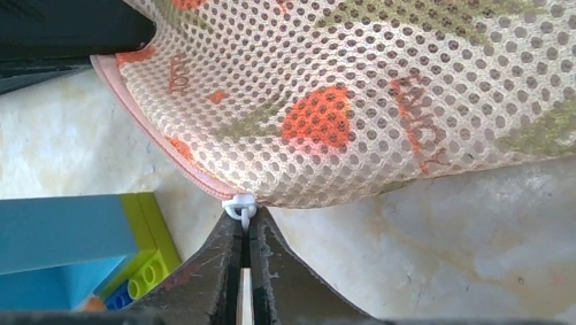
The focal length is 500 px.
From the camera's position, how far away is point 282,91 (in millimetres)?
127

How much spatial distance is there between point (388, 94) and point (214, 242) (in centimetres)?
5.1

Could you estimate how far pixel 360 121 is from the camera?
115 mm

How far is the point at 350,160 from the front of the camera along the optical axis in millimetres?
116

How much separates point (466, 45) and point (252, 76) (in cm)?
5.6

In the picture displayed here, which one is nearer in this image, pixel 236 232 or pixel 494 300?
pixel 236 232

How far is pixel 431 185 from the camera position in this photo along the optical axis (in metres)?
0.157

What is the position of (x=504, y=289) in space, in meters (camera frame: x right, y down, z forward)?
(0.061, 0.036, 0.144)

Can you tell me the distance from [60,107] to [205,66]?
205mm

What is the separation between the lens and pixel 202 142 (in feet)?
0.438

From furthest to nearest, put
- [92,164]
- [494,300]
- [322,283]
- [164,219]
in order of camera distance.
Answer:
[92,164] → [164,219] → [494,300] → [322,283]

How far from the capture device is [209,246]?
0.109m

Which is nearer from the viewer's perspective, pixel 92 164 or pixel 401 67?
pixel 401 67

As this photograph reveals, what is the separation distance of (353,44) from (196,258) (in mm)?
63

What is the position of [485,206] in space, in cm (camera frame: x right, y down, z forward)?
(5.7, 1.3, 14.7)

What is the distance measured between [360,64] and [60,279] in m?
0.204

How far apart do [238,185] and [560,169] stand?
0.280 ft

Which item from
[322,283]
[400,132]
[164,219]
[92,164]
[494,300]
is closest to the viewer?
[322,283]

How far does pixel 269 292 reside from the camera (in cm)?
8.4

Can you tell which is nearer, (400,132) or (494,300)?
(400,132)

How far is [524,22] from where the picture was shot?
0.100 m

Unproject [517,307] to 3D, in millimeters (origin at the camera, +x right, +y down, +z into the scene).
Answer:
(64, 40, 142)

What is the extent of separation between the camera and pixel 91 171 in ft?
0.941
